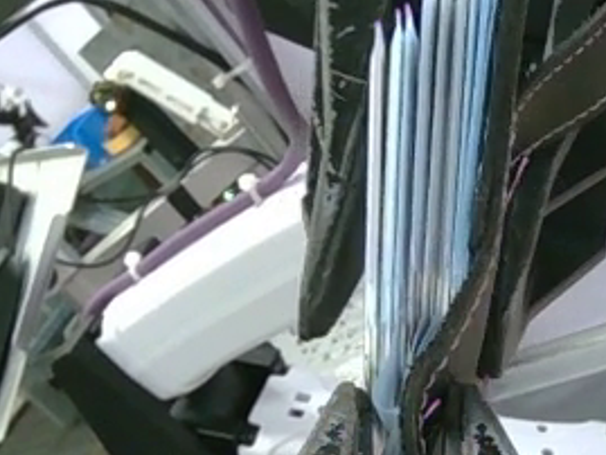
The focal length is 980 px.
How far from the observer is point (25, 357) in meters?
0.587

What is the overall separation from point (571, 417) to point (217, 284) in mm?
419

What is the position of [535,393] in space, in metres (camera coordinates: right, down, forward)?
(0.200, 0.143, 0.817)

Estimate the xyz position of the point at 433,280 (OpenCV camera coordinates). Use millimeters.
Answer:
(18, 7, 135)

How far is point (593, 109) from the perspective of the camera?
0.667 ft

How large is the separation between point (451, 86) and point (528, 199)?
63 millimetres

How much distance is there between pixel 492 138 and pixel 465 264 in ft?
0.060

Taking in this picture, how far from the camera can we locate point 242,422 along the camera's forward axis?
1.687ft

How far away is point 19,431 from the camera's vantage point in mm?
4346

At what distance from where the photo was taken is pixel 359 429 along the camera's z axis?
0.119 metres

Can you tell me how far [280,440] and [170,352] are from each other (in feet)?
0.250

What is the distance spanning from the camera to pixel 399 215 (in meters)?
0.135

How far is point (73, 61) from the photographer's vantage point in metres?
3.857

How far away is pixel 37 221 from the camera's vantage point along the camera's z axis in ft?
2.099

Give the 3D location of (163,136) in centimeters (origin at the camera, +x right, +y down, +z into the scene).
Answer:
(-18.8, -12.6, 141.2)

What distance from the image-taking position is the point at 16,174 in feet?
2.370

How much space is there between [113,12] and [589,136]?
0.586 meters

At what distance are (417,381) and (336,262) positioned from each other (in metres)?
0.062
